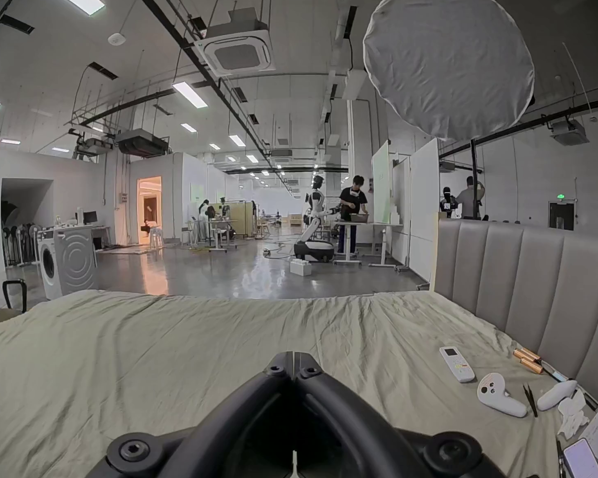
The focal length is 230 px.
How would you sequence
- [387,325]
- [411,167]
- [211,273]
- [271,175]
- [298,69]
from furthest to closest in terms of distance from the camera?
[271,175], [298,69], [211,273], [411,167], [387,325]

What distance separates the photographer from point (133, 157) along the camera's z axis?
20.787 feet

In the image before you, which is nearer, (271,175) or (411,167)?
(411,167)

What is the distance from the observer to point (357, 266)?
3.758 m

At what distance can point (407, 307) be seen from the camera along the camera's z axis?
818 millimetres

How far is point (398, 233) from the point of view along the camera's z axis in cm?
377.8

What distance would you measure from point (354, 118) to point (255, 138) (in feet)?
11.100

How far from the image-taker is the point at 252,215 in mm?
6875

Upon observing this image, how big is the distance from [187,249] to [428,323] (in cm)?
596.5

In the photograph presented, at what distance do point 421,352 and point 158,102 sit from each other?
8.155 meters

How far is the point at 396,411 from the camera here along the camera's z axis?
32.9 cm

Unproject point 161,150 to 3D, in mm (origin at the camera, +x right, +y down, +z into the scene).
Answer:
(-4324, -2888, 6211)

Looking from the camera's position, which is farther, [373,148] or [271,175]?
[271,175]

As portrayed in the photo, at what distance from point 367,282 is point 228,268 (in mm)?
2254

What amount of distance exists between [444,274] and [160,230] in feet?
23.746

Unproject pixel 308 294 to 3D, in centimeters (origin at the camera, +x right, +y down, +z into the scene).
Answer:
(9.9, 59.4, 243.0)

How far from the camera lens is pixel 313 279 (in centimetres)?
299.7

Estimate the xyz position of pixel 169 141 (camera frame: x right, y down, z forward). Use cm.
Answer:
(-424.2, -331.8, 653.9)

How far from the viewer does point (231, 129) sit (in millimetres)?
6874

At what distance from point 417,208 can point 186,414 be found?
328.2 centimetres

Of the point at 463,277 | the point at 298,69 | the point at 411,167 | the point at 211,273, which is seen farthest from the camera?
the point at 298,69

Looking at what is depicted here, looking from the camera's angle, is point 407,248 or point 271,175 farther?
point 271,175

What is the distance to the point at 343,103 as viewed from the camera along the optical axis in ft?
20.131
